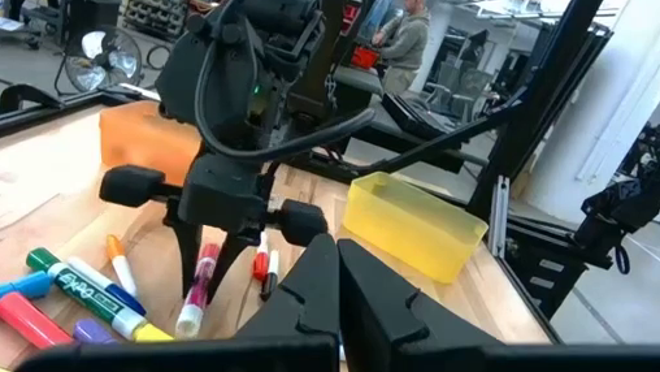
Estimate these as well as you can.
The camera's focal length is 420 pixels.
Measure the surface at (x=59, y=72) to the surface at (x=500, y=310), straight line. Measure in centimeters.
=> 334.6 centimeters
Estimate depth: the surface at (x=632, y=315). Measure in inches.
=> It's 83.1 inches away.
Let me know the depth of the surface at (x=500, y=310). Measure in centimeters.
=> It's roughly 53.1 centimeters from the lens.
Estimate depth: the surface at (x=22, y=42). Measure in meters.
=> It's roughly 3.340 meters from the lens.
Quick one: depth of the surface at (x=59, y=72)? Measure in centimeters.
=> It's 288.7 centimeters away.
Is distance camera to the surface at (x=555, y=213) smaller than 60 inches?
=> no
